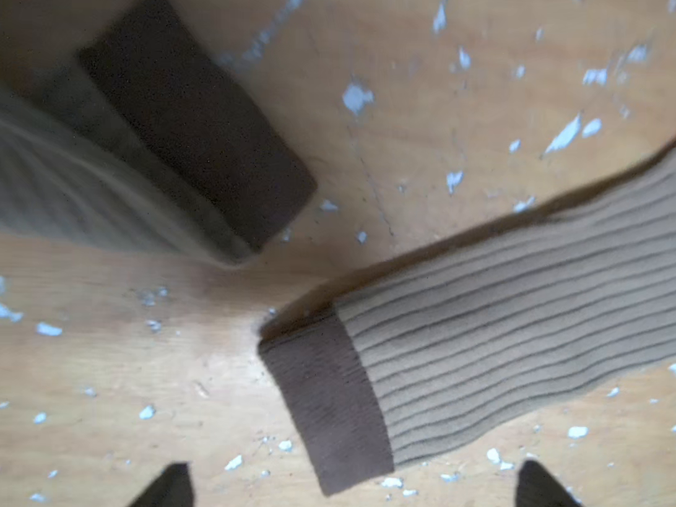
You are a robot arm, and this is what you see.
Compared to 1 cm, is the brown cuff at (311, 359) wider? True or false?
Answer:
True.
What depth would a depth sensor at the camera report for the brown cuff at (311, 359) (cm)?
Answer:
14.3 cm.
